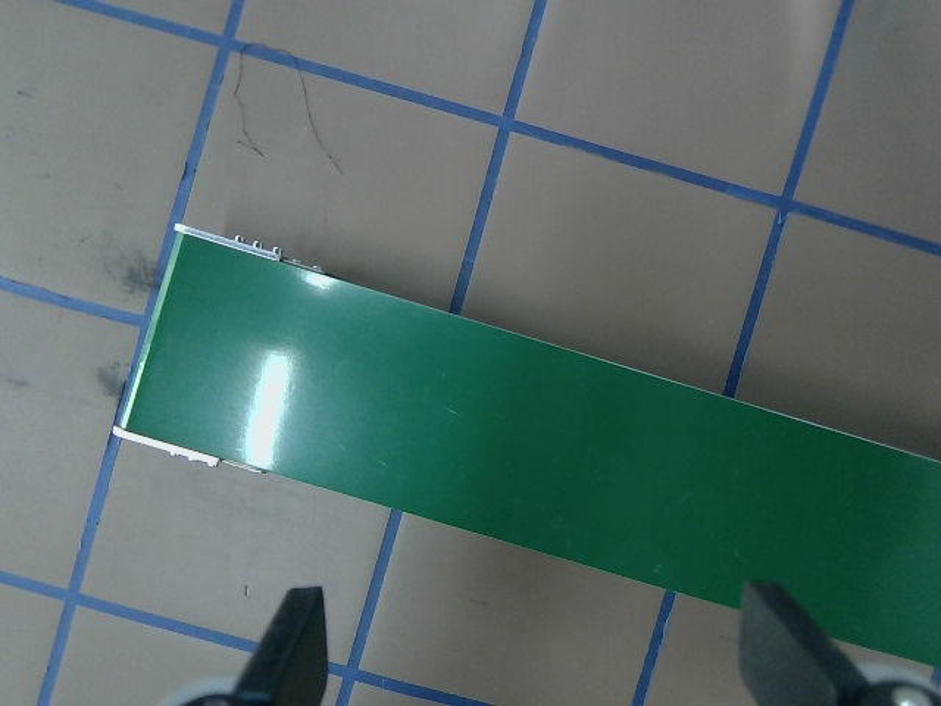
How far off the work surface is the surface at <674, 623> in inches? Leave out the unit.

0.0

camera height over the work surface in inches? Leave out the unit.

22.4

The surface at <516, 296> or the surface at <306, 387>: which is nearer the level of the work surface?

surface at <516, 296>

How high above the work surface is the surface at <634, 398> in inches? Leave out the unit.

2.8

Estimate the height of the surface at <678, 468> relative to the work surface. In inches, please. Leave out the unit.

2.8

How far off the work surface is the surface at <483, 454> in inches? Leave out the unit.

2.8

